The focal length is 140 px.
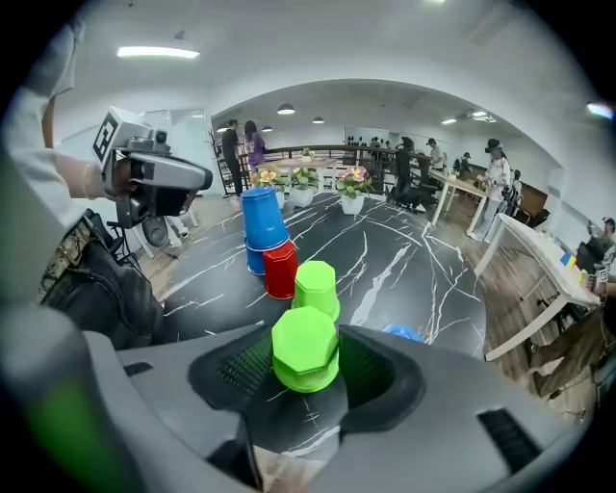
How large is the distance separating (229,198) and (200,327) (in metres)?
3.675

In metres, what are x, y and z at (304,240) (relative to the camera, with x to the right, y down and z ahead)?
(-0.007, -0.033, 0.363)

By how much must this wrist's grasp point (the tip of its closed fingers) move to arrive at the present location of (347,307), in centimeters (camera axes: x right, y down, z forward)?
(7.0, 3.1, 10.9)

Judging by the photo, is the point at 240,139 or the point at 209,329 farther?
the point at 240,139

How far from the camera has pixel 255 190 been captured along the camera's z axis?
0.618ft

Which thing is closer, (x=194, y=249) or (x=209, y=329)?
(x=209, y=329)

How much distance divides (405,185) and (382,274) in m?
1.995

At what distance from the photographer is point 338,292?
0.784ft

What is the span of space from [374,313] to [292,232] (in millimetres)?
284

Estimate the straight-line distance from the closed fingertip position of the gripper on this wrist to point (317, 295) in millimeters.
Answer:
54

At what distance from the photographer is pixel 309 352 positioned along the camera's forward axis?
9.6 centimetres

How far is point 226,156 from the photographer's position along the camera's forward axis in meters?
2.454

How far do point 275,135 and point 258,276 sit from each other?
512.5 centimetres

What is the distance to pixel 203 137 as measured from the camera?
2.372 meters

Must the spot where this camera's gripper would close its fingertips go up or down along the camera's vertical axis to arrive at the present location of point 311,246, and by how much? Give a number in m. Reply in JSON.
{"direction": "up", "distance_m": 0.071}

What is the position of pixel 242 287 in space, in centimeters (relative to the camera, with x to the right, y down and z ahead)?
(-12.1, 6.3, 25.4)

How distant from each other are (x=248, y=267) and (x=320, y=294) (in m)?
0.194

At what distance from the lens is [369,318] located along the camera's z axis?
198mm

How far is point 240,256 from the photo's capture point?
0.324m

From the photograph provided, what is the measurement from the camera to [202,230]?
6.579ft

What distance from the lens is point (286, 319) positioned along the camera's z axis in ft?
0.361

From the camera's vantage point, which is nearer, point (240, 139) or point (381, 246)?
point (381, 246)

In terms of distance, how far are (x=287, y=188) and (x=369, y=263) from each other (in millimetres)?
387

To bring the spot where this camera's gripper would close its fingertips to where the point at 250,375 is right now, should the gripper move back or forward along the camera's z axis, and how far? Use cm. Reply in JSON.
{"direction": "back", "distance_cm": 3.0}

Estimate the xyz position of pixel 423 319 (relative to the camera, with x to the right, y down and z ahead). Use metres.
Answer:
(0.185, 0.104, 0.183)

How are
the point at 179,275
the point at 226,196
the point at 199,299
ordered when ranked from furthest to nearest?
the point at 226,196 → the point at 179,275 → the point at 199,299

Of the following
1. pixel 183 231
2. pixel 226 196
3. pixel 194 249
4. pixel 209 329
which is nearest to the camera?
pixel 209 329
